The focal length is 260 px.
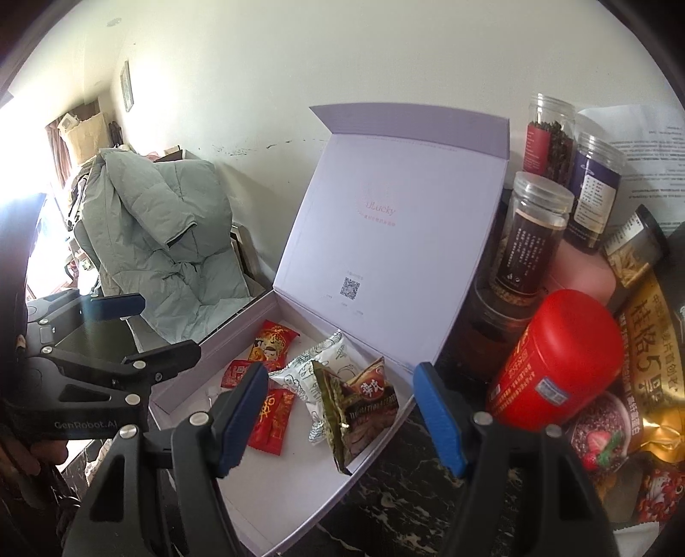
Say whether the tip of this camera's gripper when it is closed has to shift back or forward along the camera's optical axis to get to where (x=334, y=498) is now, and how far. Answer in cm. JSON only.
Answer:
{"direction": "forward", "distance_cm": 3.8}

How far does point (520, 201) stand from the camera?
17.2 centimetres

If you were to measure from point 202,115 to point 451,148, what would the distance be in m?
0.817

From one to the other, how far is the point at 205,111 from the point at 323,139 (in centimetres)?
51.6

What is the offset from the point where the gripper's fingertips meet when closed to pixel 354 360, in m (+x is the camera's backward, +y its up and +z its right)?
(-0.123, -0.026, 0.013)

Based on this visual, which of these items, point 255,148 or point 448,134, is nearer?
point 448,134

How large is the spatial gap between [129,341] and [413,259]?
43.99 inches

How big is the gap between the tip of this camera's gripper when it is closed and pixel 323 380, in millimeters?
69

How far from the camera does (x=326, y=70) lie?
0.332 metres

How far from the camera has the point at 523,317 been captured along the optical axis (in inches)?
8.32

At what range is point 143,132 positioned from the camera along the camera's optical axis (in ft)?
3.503

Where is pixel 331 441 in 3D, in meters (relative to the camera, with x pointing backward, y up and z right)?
(-0.197, -0.121, -0.008)

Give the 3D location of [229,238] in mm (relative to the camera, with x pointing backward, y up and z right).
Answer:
(-819, 195, -374)

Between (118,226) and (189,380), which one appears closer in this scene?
(189,380)

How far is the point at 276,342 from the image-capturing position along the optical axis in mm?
315

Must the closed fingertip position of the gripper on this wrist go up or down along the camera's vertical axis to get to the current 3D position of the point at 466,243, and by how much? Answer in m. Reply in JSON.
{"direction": "up", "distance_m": 0.084}

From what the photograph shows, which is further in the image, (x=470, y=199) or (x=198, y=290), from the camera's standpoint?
(x=198, y=290)

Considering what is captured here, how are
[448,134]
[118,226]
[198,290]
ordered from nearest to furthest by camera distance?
1. [448,134]
2. [118,226]
3. [198,290]

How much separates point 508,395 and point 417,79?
0.407m

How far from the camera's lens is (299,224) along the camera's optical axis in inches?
12.65

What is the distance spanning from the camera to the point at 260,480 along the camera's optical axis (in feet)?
0.697

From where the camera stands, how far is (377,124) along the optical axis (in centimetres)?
24.4

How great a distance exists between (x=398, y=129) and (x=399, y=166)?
44mm

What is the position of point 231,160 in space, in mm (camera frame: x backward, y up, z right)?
(-661, 406, -324)

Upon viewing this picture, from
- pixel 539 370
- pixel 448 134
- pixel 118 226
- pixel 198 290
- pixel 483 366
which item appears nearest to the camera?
pixel 539 370

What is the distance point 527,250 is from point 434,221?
0.302 ft

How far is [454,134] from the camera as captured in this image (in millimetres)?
198
